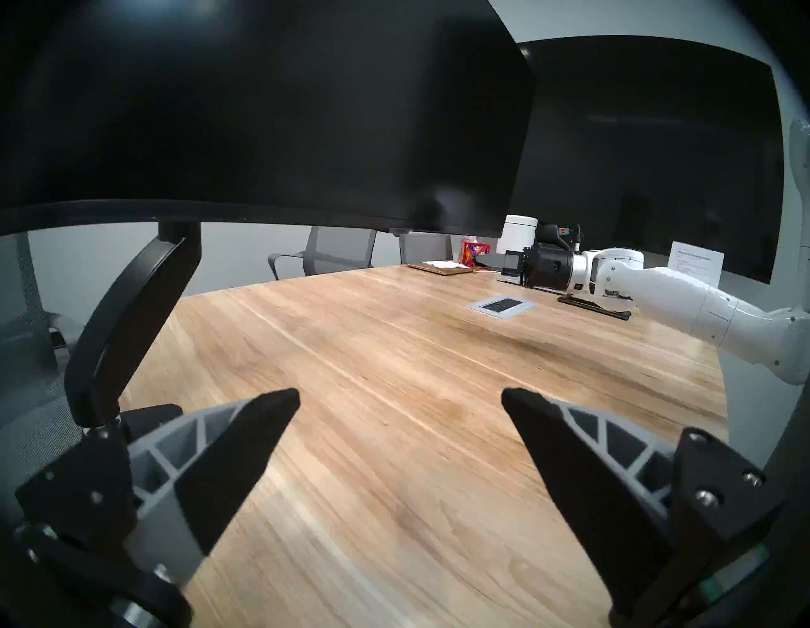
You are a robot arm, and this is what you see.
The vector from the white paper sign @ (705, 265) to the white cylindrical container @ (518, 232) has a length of 777 mm.
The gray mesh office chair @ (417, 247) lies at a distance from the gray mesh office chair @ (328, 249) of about 578 mm.
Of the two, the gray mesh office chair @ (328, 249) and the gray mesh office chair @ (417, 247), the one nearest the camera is the gray mesh office chair @ (417, 247).
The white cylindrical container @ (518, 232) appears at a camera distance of 1375 mm.
